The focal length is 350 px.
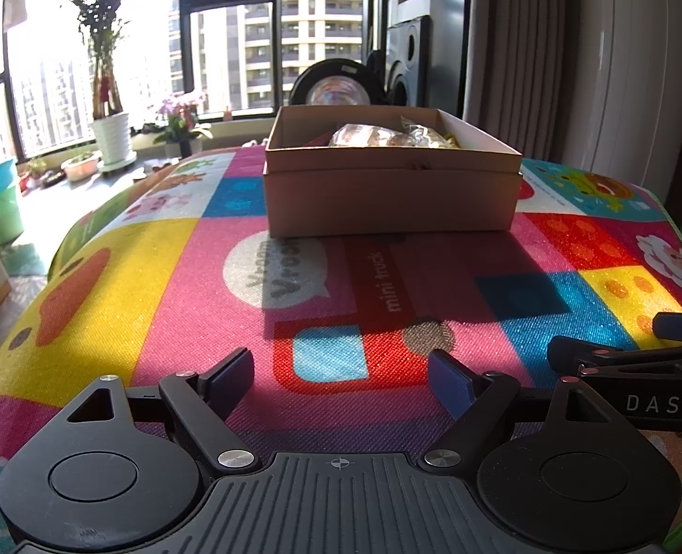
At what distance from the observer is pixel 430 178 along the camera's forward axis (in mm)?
239

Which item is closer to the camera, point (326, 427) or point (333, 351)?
point (326, 427)

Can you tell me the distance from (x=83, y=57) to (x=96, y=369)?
10.544ft

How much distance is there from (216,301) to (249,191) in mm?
162

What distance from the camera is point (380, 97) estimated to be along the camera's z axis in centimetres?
158.2

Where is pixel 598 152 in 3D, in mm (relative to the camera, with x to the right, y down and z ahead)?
(595, -287, 611)

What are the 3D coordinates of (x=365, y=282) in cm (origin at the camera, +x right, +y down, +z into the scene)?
(1.5, 0.3, 21.7)

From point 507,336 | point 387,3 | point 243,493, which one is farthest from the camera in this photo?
point 387,3

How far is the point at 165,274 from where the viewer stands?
0.216 metres

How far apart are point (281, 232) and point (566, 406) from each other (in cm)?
21.9

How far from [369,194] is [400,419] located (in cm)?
15.7

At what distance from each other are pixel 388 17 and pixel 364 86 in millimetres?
640

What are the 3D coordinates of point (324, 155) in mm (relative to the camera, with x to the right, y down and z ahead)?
(-11, -81, 223)

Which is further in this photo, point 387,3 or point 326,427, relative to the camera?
point 387,3

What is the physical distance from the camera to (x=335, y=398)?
0.490 ft

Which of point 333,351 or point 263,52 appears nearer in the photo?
point 333,351

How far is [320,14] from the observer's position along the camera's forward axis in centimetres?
200.9

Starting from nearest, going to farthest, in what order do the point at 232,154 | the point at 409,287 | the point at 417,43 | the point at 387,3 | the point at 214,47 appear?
the point at 409,287, the point at 232,154, the point at 417,43, the point at 387,3, the point at 214,47

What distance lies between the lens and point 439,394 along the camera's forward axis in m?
0.129

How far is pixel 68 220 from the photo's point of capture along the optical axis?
5.012 feet

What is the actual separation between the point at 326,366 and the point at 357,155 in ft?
0.459

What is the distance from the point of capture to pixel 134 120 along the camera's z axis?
2.176 metres

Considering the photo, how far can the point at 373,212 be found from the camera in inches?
9.86
